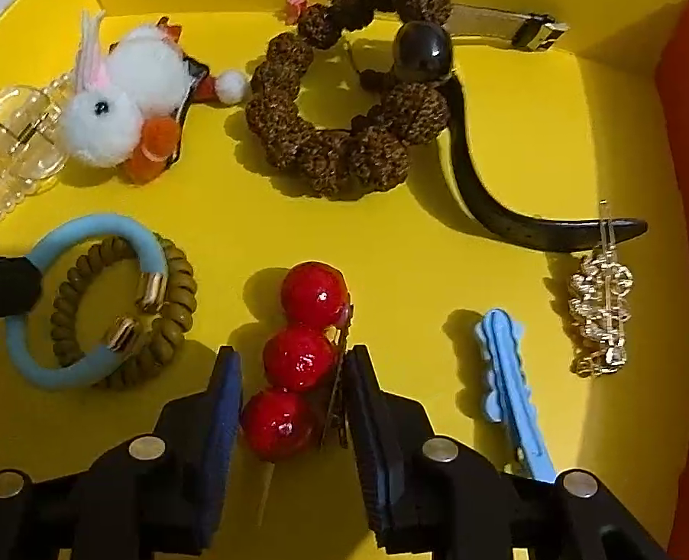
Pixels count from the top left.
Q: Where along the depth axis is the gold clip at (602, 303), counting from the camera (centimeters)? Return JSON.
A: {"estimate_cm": 13.0}
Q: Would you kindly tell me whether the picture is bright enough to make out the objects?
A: Yes, it is bright enough.
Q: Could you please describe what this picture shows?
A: A black two-jawed gripper is positioned around a hair accessory with three shiny red balls, inside a yellow container holding other hair accessories and bracelets.
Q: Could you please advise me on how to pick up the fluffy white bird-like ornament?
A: Grip it gently around its body so the soft pom-poms aren't crushed or pulled off.
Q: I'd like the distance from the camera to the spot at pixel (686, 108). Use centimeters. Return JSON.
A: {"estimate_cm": 15.2}
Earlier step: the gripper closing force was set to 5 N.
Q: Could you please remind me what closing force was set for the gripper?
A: 5 N
